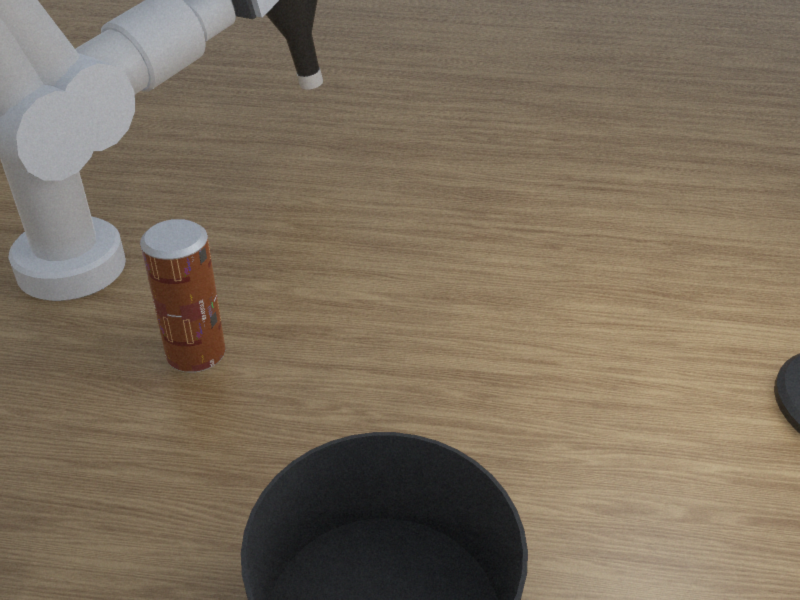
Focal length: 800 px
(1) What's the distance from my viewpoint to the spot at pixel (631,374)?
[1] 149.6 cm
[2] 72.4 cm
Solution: 2
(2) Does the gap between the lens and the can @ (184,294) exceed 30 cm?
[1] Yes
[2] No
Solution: 1
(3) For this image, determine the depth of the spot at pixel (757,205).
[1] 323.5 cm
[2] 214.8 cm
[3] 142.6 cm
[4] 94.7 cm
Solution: 4
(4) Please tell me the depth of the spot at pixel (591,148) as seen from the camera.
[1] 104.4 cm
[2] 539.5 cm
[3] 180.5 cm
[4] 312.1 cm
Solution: 1
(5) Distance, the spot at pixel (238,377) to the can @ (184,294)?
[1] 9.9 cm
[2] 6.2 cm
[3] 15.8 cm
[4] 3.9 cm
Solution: 1
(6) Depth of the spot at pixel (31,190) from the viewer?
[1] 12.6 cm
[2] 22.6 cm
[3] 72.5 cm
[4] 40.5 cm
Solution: 3
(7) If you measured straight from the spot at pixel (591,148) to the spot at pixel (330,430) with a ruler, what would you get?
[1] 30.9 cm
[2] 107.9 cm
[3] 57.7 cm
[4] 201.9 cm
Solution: 3
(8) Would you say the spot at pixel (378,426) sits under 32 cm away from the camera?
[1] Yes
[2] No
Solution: 2
